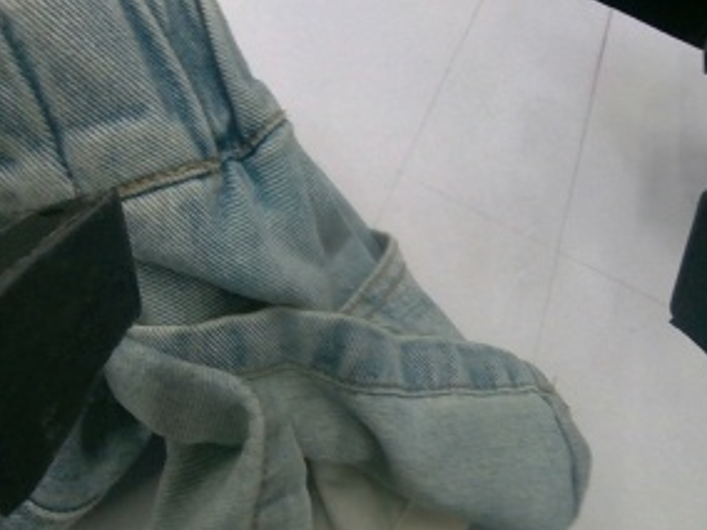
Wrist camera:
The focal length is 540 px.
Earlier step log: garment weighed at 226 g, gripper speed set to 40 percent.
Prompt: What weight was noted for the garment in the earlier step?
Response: 226 g

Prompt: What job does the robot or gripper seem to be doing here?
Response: It seems to be handling a piece of clothing, perhaps to pick it up or fold it.

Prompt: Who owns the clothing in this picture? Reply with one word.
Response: Unknown

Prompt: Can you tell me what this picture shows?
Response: A crumpled light-blue denim garment lies on a pale surface with thin lines across it, with dark gripper parts at the left and right edges.

Prompt: the depth at the point at (x=78, y=95)? In centimetres, please.
Response: roughly 11.4 centimetres

Prompt: How far from the camera would you say the denim at (x=342, y=334) is? In centimetres, please.
Response: roughly 13.6 centimetres

